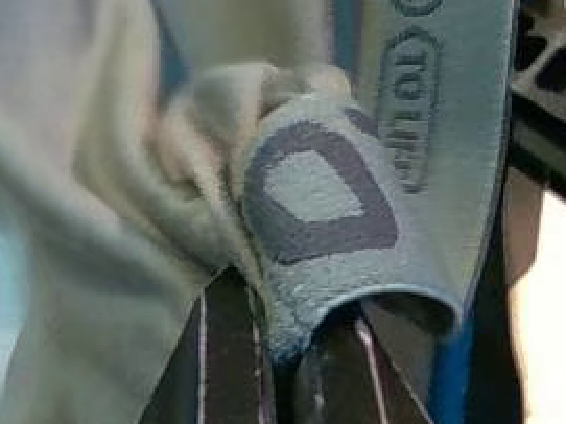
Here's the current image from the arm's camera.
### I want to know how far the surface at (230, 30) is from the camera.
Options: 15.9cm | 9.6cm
15.9cm

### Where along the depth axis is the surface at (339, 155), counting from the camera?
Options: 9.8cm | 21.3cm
9.8cm

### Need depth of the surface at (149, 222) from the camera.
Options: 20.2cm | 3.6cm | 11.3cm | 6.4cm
11.3cm

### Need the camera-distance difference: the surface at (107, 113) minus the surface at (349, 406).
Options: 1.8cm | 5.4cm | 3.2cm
5.4cm

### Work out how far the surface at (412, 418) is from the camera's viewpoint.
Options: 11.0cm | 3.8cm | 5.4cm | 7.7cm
7.7cm

